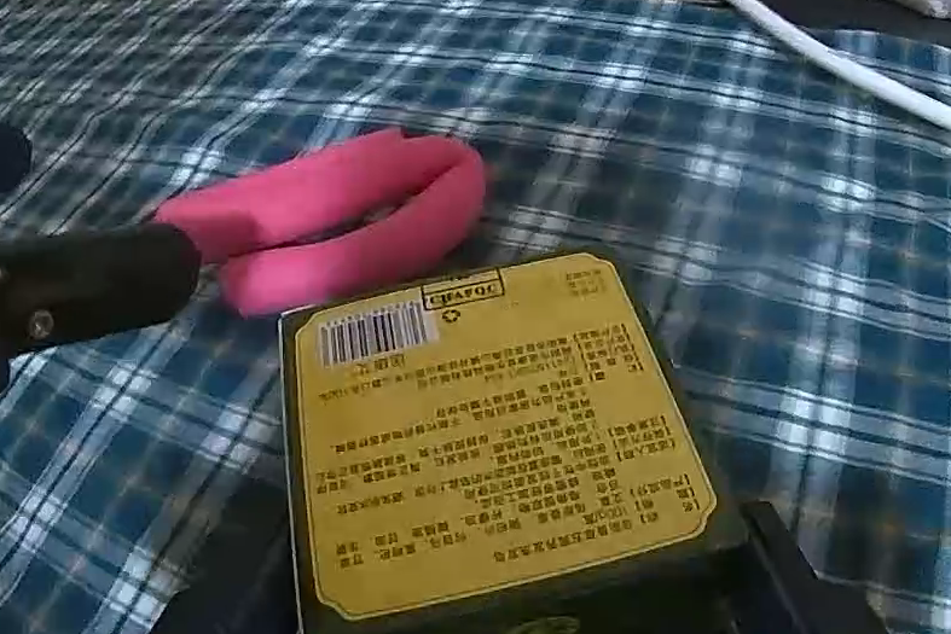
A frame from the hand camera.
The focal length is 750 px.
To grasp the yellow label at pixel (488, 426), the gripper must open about 58 mm.
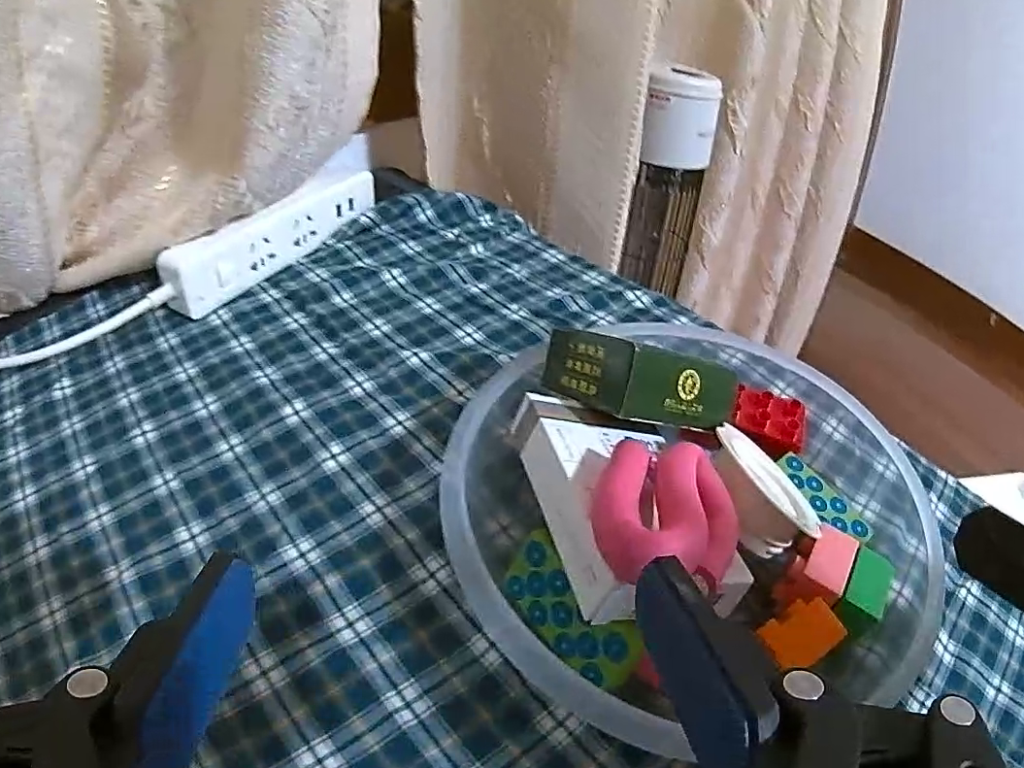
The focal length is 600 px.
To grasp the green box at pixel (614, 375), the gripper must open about 30 mm.
